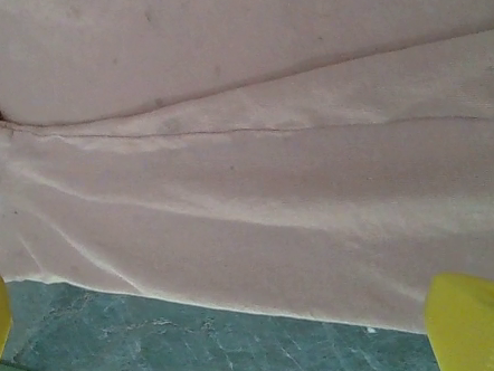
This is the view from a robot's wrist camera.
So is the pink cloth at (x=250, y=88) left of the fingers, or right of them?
Right
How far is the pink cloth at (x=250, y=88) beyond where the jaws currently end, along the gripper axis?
4.2 in
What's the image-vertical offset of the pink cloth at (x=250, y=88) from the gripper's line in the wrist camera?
0.3 in up
